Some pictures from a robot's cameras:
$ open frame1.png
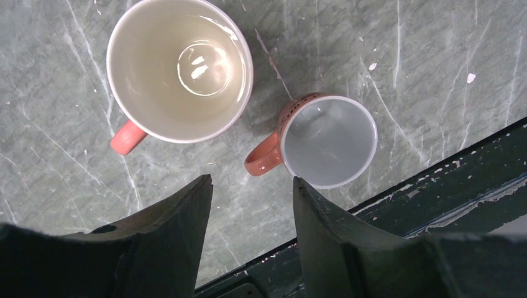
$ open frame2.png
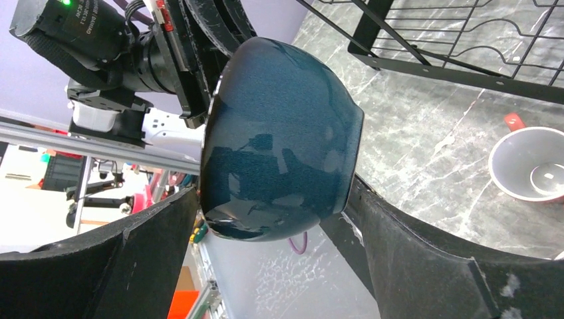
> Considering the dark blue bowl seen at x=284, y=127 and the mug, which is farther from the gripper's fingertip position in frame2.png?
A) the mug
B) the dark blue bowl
A)
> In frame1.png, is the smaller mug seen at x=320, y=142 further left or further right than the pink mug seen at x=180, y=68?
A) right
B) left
A)
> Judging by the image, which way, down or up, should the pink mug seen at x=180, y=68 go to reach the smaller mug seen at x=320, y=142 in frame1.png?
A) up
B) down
B)
